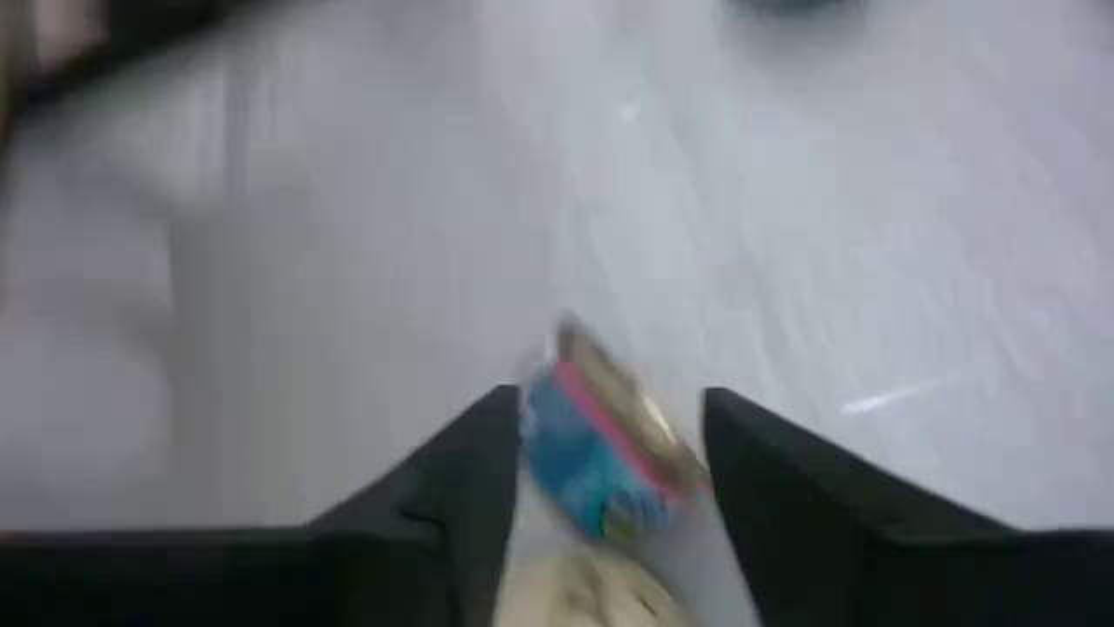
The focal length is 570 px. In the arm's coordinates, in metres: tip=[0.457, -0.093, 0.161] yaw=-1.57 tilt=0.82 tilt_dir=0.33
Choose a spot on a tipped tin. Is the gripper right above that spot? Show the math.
Tipped tin: pixel (599, 434)
Spot straight below the gripper: (680, 472)
Gap right in the picture ≈ -0.023 m
Gap up in the picture ≈ 0.011 m
Picture right, in the arm's axes = (cos(yaw), sin(yaw)) = (cos(-1.57), sin(-1.57)) = (0.001, -1.000)
Picture up, in the arm's axes = (-sin(yaw), cos(yaw)) = (1.000, 0.001)
Move = gap right * picture right + gap up * picture up = -0.023 * (0.001, -1.000) + 0.011 * (1.000, 0.001) = (0.011, 0.023) m
Target = tip + move = (0.457, -0.093) + (0.011, 0.023) = (0.468, -0.070) m
Distance to move = sqrt(0.011^2 + 0.023^2) = 0.025 m
Lined up (within 0.02 m)? 0.025 >= 0.02, so no
